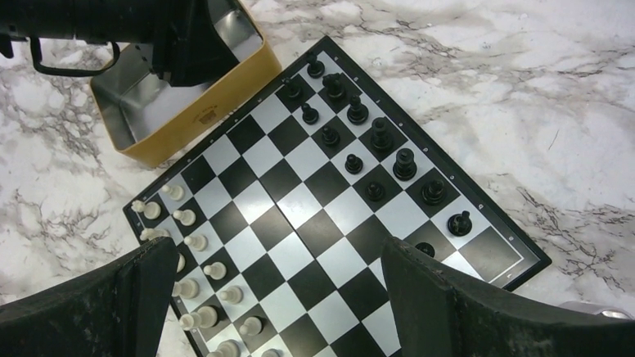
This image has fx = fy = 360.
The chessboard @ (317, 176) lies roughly 18.2cm from the fingertips.
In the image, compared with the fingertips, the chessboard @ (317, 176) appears higher.
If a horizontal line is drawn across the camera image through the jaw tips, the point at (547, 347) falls below it.
